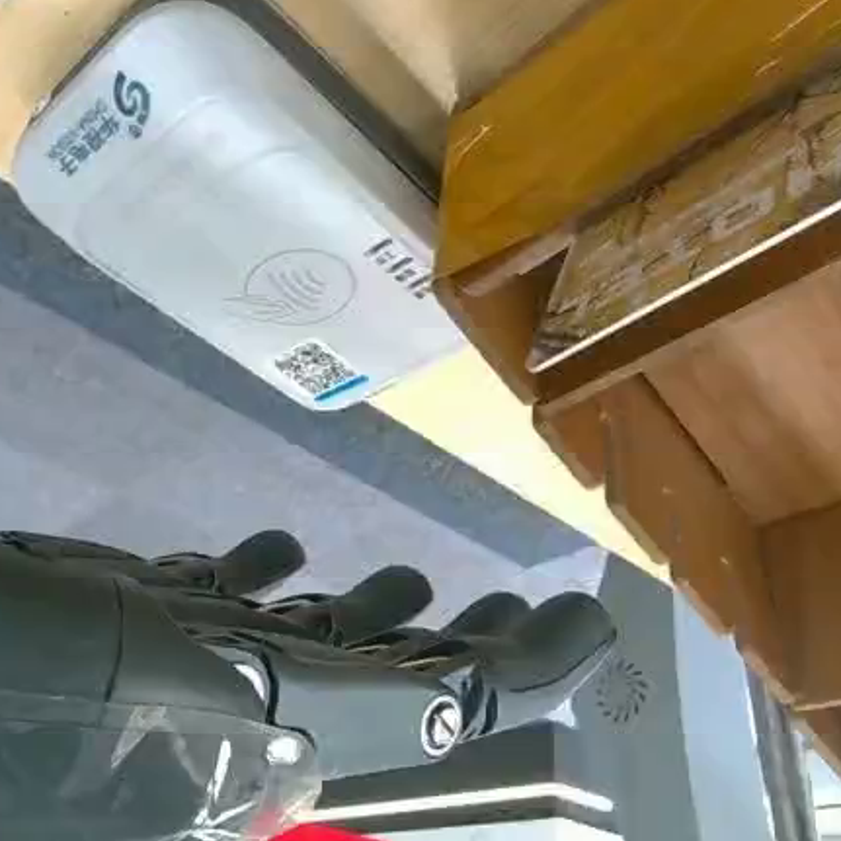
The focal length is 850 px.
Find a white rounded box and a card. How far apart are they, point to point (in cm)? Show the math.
White rounded box: at (237, 215), depth ≈ 21.1 cm
Card: at (724, 205), depth ≈ 11.6 cm
Difference in the image plane ≈ 8.7 cm
Depth difference = 21.1 - 11.6 = 9.5 cm
Total distance = sqrt(difference in the image plane^2 + depth difference^2) = sqrt(8.7^2 + 9.5^2) = 12.9 cm
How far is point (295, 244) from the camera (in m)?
0.218
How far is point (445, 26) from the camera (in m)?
0.199
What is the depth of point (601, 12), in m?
0.181
